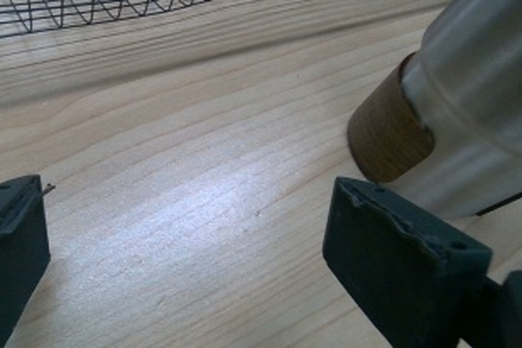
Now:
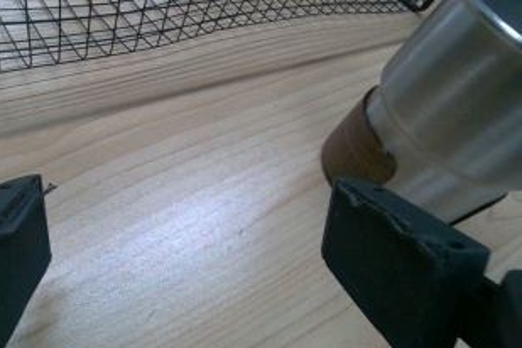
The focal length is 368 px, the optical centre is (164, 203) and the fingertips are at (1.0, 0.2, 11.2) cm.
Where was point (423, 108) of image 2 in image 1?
[473, 75]
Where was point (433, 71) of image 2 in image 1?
[490, 30]
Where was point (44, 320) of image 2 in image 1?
[44, 306]
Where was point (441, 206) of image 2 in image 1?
[483, 188]
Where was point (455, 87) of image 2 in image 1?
[515, 47]
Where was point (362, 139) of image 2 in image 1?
[396, 112]
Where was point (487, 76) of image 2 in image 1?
out of view
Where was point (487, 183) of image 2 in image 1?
out of view
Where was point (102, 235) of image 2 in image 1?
[107, 215]
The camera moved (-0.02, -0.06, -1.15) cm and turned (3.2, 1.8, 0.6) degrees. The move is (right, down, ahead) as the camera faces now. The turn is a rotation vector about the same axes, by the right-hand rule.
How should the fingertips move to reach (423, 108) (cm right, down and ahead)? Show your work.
In image 1: (473, 75)
Lens distortion: small
Corrected for the turn = (473, 75) rotated by (-3.2, -1.8, -0.6) degrees = (447, 97)
Shift in x = 447 - 423 = 24 px
Pixels from centre = 447 - 164 = 283 px
Depth = (focal length * move right - pixels from centre * move ahead) / shift = (368 * (-0.02) - 283 * (-1.15)) / 24 = (-7.36 - (-325.45)) / 24 = 318.09 / 24 = 13.3 cm
Right of the camera = (x - centre x) * depth / focal length = (423 - 164) * 13.3 / 368 = 9.4 cm
Down from the camera = (y - centre y) * depth / focal length = (108 - 203) * 13.3 / 368 = -3.4 cm
Offset = (right, down, depth) - fingertips = (9.4, -3.4, 13.3) - (1.0, 0.2, 11.2) = (8.4, -3.6, 2.1) cm
Would closing now pinch that exact spot? no
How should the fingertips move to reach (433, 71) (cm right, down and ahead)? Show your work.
In image 1: (490, 30)
Lens distortion: small
Corrected for the turn = (490, 30) rotated by (-3.2, -1.8, -0.6) degrees = (461, 55)
Shift in x = 461 - 433 = 28 px
Pixels from centre = 461 - 164 = 297 px
Depth = (focal length * move right - pixels from centre * move ahead) / shift = (368 * (-0.02) - 297 * (-1.15)) / 28 = (-7.36 - (-341.55)) / 28 = 334.19 / 28 = 11.9 cm
Right of the camera = (x - centre x) * depth / focal length = (433 - 164) * 11.9 / 368 = 8.7 cm
Down from the camera = (y - centre y) * depth / focal length = (71 - 203) * 11.9 / 368 = -4.3 cm
Offset = (right, down, depth) - fingertips = (8.7, -4.3, 11.9) - (1.0, 0.2, 11.2) = (7.7, -4.5, 0.7) cm
Would closing now pinch that exact spot? no
